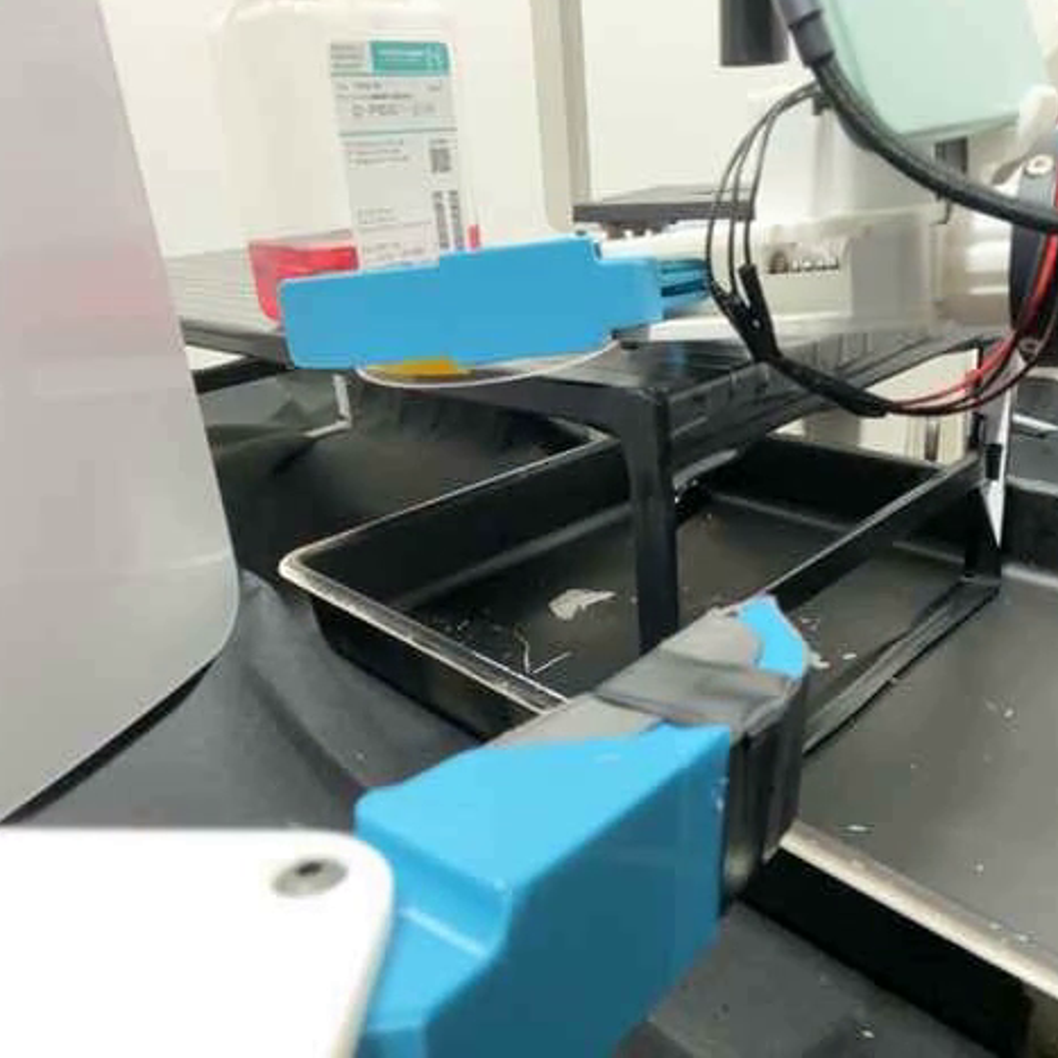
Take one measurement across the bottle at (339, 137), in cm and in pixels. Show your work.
Real size ~ 8.6 cm
Edges: (230, 151), (457, 122)
Apparent size = sqrt((457 - 230)**2 + (151 - 122)**2) = 229 px
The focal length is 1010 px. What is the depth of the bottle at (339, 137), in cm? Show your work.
Depth = focal length * real size / apparent size = 1010 * 8.6 / 229 = 37.9 cm
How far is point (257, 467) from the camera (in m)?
0.712
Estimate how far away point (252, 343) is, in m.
0.411
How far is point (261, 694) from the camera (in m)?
0.415
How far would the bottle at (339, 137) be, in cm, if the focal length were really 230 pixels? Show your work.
Depth = focal length * real size / apparent size = 230 * 8.6 / 229 = 8.6 cm
